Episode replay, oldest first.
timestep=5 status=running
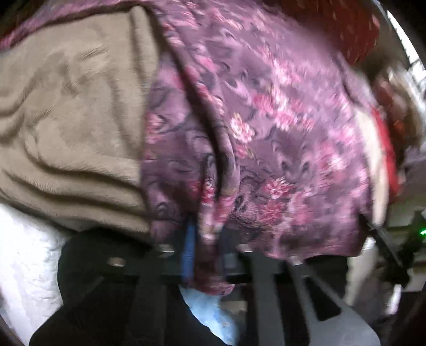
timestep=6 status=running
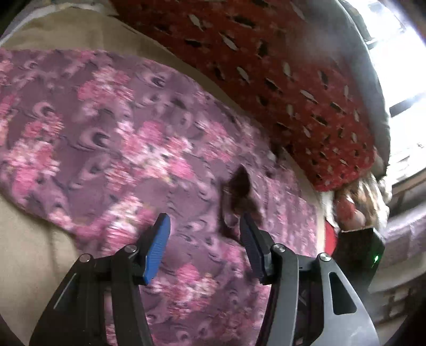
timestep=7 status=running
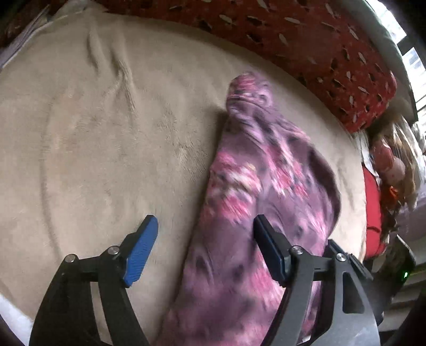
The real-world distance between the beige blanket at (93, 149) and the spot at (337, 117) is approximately 60.9cm.
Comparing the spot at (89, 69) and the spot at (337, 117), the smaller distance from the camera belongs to the spot at (89, 69).
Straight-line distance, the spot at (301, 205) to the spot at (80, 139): 20.3cm.
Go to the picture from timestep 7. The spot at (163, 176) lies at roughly 12.6cm from the camera.
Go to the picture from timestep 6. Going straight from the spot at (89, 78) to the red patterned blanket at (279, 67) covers 30.4cm.
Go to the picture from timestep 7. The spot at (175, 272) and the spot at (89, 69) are 22.4cm apart.
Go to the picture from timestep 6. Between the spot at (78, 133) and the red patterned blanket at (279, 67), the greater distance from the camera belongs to the red patterned blanket at (279, 67).
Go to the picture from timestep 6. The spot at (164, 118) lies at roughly 15.5cm from the camera.
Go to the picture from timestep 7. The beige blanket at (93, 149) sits 10.9cm from the camera.
